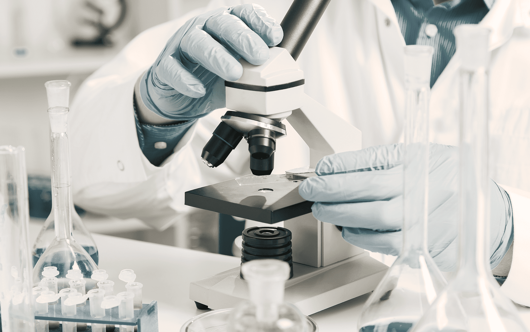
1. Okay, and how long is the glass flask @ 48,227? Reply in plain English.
Best guess, 16.5 centimetres.
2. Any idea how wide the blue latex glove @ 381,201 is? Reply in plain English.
Somewhere near 9.5 centimetres.
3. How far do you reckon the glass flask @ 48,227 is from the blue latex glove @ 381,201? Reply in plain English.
I'd say 29.3 centimetres.
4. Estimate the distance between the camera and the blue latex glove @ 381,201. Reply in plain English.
Depth: 69.2 centimetres.
